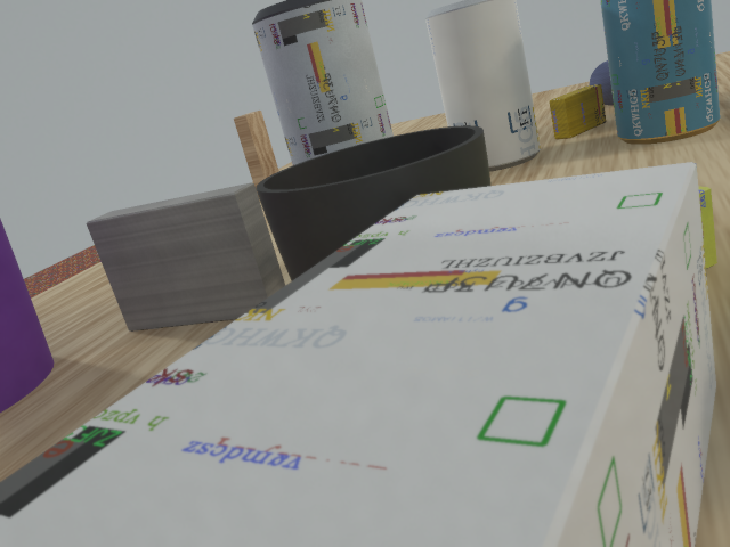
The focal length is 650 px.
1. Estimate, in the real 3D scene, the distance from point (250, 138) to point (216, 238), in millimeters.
330
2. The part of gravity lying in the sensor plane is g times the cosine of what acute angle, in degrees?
18
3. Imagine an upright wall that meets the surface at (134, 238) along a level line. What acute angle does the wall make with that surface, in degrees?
0
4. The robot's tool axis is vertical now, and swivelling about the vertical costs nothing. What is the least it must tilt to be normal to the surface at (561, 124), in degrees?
89
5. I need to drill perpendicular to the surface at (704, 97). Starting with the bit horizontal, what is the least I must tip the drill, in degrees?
0
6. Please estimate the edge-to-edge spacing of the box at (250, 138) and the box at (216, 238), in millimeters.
288
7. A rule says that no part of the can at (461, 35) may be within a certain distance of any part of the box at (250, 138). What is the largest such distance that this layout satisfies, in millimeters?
195
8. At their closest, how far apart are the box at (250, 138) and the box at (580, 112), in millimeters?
266
